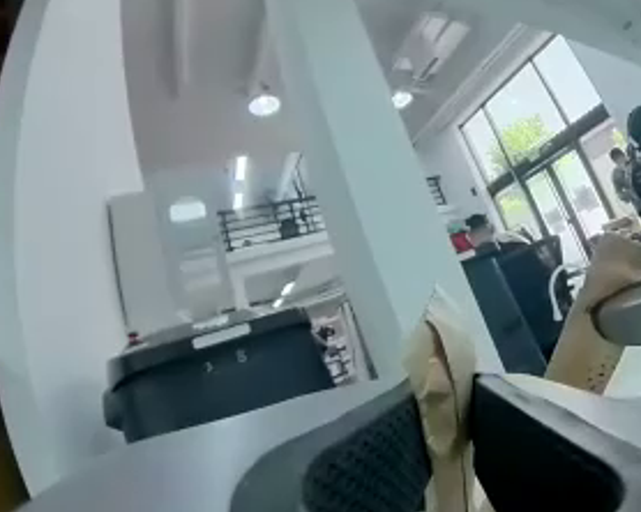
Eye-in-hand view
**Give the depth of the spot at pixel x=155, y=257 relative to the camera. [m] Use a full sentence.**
The distance between the lens and the spot at pixel x=155, y=257 is 1.782 metres.

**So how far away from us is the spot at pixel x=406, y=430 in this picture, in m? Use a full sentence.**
The spot at pixel x=406, y=430 is at a depth of 0.098 metres.

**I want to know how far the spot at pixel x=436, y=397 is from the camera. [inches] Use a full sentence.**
The depth of the spot at pixel x=436, y=397 is 3.9 inches.

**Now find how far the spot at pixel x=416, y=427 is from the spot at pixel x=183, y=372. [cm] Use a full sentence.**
The 3D distance between the spot at pixel x=183, y=372 and the spot at pixel x=416, y=427 comes to 82.8 centimetres.

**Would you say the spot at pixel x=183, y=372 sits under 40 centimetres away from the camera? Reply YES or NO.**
NO

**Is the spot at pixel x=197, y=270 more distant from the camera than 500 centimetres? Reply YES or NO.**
NO

